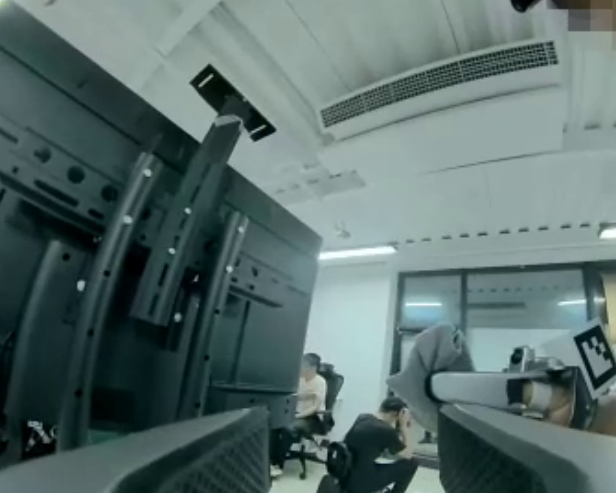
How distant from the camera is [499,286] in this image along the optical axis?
3174 millimetres

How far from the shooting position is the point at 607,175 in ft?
5.202

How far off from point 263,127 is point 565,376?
2.864ft

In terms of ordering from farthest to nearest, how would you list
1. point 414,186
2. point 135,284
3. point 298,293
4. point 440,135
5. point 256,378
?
point 414,186, point 440,135, point 298,293, point 256,378, point 135,284

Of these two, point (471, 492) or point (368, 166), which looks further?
point (368, 166)

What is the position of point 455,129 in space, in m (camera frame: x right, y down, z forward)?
(0.874, -0.741, 1.501)

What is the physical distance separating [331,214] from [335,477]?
2738 mm

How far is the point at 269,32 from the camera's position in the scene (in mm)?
1502

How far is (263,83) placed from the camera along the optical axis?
6.122 ft

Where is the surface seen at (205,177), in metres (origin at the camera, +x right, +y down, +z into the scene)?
(-0.231, -0.155, 0.615)

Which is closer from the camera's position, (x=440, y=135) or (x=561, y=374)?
(x=561, y=374)

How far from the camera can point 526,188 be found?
7.010 ft

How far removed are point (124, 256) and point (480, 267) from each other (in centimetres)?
403.4

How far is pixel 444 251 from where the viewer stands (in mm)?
3442

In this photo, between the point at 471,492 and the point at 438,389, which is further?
the point at 438,389

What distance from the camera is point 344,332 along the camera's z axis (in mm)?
4010

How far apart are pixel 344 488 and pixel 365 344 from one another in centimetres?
223.1

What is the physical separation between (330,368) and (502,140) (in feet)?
9.235

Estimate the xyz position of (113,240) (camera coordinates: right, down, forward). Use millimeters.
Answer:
(-316, -15, 418)

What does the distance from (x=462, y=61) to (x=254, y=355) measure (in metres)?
1.624

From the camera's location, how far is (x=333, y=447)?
1866 mm

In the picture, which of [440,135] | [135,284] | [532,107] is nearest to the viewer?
[135,284]

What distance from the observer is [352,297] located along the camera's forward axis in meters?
4.213
